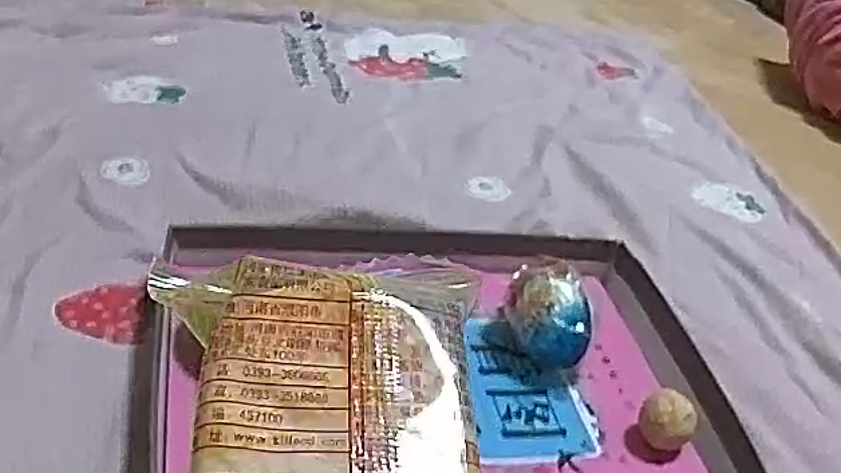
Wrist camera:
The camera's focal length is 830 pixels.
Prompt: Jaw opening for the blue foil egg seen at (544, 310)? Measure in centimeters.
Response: The real-world width of the blue foil egg seen at (544, 310) is close to 5.2 centimeters.

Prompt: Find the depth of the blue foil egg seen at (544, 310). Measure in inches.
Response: The blue foil egg seen at (544, 310) sits 17.9 inches from the camera.

